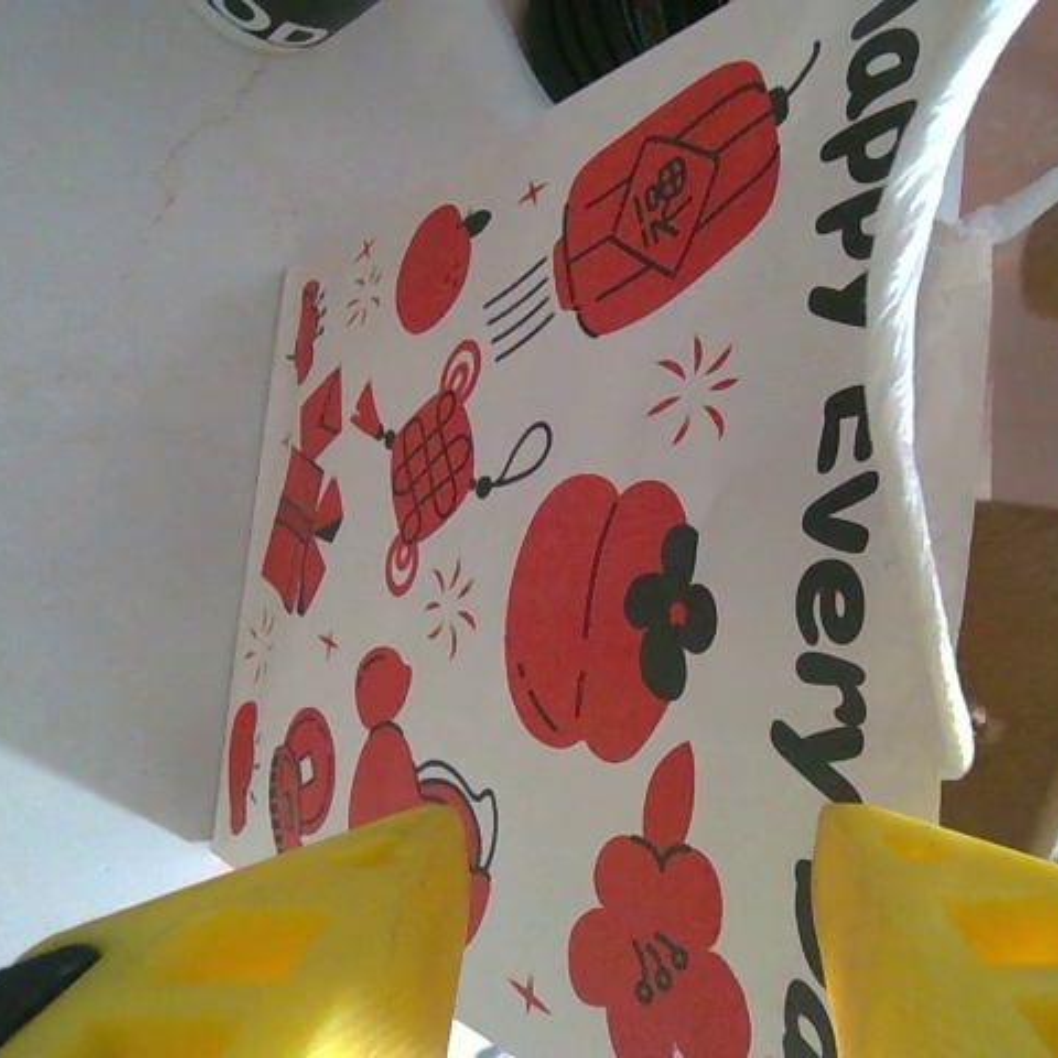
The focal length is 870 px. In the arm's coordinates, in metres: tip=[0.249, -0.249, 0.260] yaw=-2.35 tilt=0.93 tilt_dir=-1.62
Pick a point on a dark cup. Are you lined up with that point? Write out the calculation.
Dark cup: pixel (283, 34)
Where the gripper would land if lowered straight down: (82, 710)
Offset right in the picture ~ 0.042 m
Offset up in the picture ~ 0.232 m
Picture right, in the arm's axes = (cos(yaw), sin(yaw)) = (cos(-2.35), sin(-2.35)) = (-0.703, -0.711)
Picture up, in the arm's axes = (-sin(yaw), cos(yaw)) = (0.711, -0.703)
Move = offset right * picture right + offset up * picture up = 0.042 * (-0.703, -0.711) + 0.232 * (0.711, -0.703) = (0.135, -0.193) m
New position = tip + move = (0.249, -0.249) + (0.135, -0.193) = (0.384, -0.442) m
Distance to move = sqrt(0.135**2 + (-0.193)**2) = 0.236 m
Lined up (within 0.02 m)? 0.236 >= 0.02, so no
